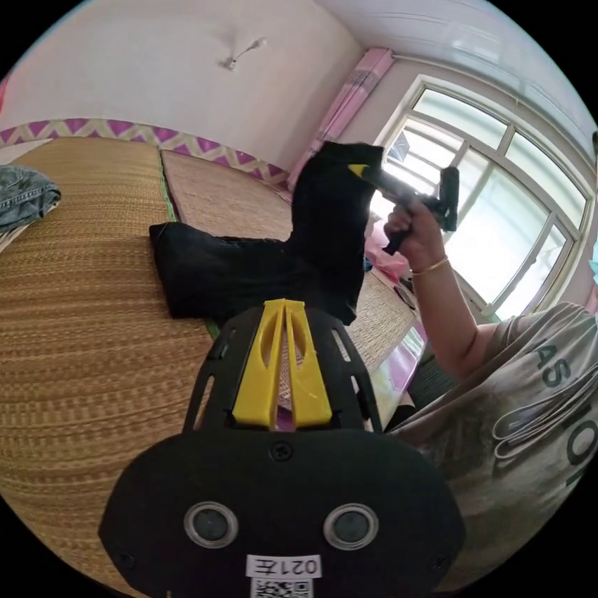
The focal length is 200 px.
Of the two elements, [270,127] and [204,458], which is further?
[270,127]

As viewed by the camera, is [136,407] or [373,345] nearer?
[136,407]

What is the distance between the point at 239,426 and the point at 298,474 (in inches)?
1.10

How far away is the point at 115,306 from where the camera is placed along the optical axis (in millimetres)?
206

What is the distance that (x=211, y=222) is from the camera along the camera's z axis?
0.574 meters

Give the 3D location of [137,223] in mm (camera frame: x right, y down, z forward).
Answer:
(-380, -181, 353)

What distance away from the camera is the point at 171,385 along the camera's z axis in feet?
0.628

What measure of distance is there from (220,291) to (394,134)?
2566 millimetres

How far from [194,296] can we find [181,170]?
1148 millimetres

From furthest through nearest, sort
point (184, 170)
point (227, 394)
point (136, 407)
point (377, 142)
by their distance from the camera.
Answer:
point (377, 142) > point (184, 170) > point (136, 407) > point (227, 394)

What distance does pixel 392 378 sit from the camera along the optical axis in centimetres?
47.7

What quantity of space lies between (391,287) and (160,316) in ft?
4.172

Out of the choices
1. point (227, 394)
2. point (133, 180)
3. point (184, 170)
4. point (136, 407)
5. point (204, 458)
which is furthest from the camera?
point (184, 170)

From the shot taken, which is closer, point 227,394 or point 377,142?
point 227,394

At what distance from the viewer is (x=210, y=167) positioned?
54.06 inches

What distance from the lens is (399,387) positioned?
1.538 ft

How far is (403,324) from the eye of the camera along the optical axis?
2.677ft

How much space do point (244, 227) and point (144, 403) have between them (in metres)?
0.653

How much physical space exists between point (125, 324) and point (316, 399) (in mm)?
274

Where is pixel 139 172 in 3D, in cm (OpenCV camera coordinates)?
(-69.2, -56.2, 58.7)

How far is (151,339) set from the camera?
21.5cm

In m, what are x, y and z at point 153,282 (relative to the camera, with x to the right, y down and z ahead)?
(-0.246, -0.028, 0.279)

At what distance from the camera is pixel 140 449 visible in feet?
0.388
